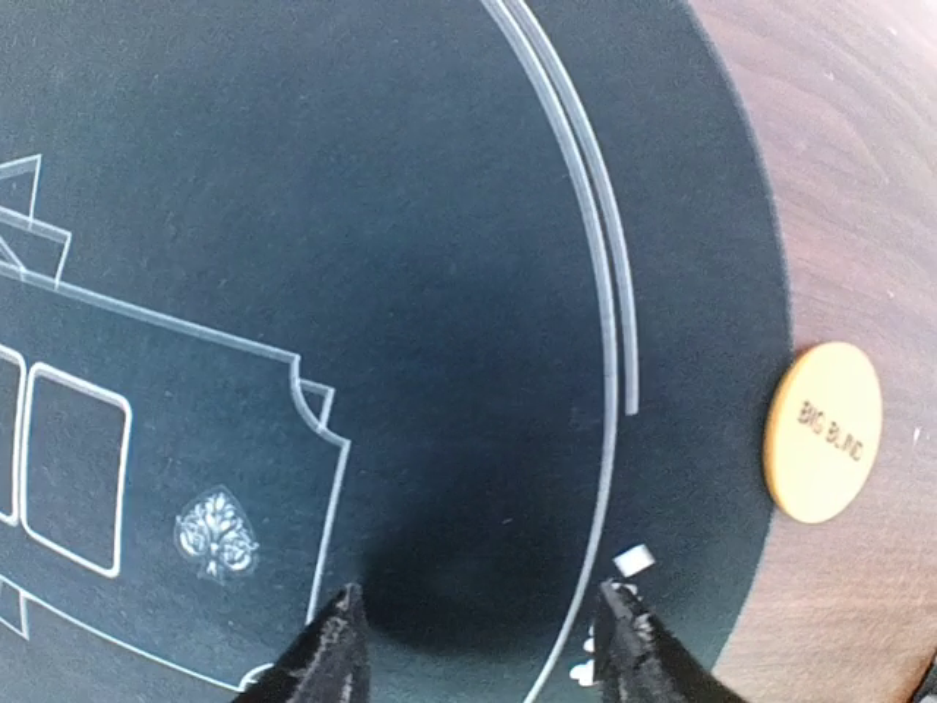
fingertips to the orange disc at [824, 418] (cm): 9.9
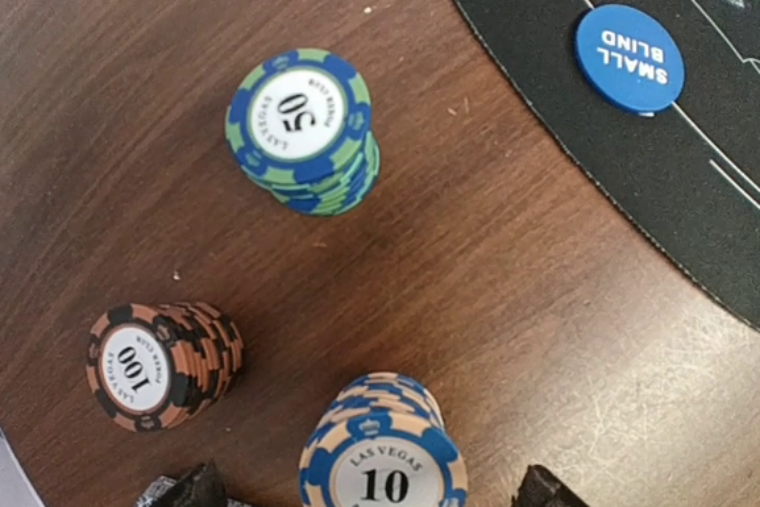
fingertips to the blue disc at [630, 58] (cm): 17.3
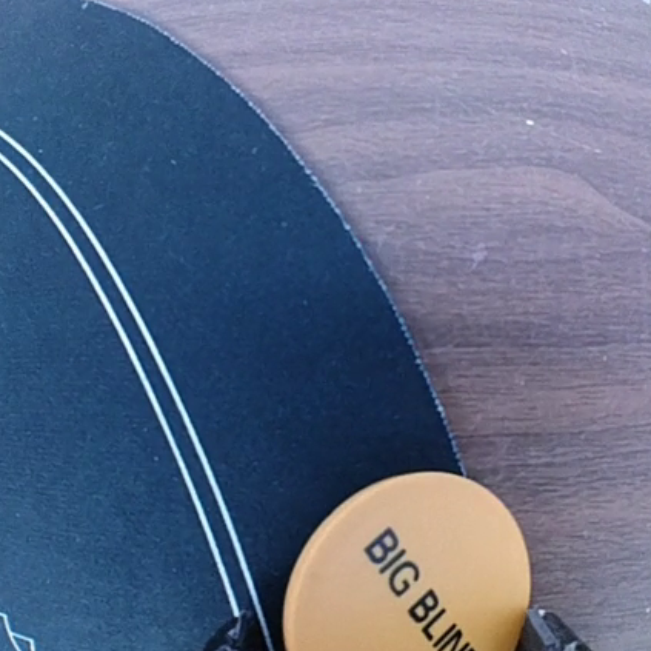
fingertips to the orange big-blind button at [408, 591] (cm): 1.9
